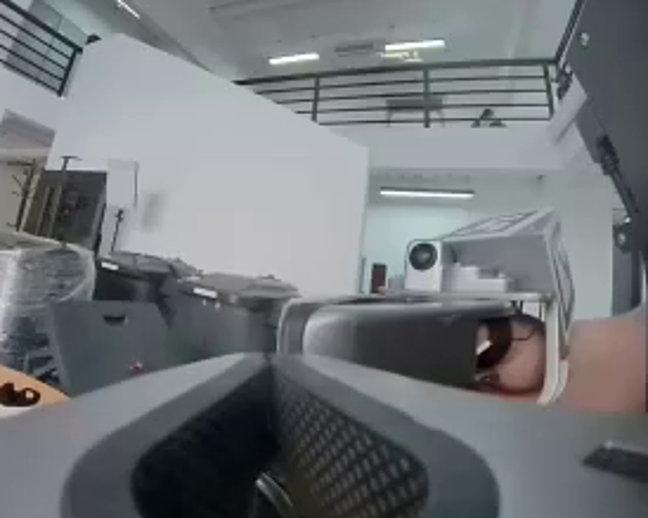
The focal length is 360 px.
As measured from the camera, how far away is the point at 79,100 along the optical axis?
4.206 m

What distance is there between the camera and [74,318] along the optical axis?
4.195 feet

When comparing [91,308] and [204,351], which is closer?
[91,308]

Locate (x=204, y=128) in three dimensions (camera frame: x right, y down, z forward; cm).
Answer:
(-126.7, -136.1, 346.0)

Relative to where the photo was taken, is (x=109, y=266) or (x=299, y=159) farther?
(x=299, y=159)

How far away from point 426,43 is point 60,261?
8131 millimetres

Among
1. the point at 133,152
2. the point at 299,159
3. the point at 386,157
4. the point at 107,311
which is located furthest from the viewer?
the point at 386,157

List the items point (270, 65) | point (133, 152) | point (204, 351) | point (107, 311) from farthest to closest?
1. point (270, 65)
2. point (133, 152)
3. point (204, 351)
4. point (107, 311)

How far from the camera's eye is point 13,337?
1.426m

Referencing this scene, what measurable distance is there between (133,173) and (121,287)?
1.364 m

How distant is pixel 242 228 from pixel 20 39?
4.731 meters

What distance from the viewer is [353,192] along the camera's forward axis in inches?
117.77

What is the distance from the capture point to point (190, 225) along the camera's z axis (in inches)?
133.94

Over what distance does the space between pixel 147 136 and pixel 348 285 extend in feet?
9.486

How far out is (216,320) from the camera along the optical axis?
6.731ft

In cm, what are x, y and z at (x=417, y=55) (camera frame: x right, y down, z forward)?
(233.5, -463.0, 740.4)

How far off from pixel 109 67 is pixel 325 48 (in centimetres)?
549.5

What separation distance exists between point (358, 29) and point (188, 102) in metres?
5.443

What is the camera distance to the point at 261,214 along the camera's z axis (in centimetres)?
319.4

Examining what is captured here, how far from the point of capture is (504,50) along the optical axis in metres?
6.834

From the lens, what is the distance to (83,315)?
1320 mm

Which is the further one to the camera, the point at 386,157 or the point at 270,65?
the point at 270,65

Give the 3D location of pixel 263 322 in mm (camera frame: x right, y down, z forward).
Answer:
(-341, 376, 2083)
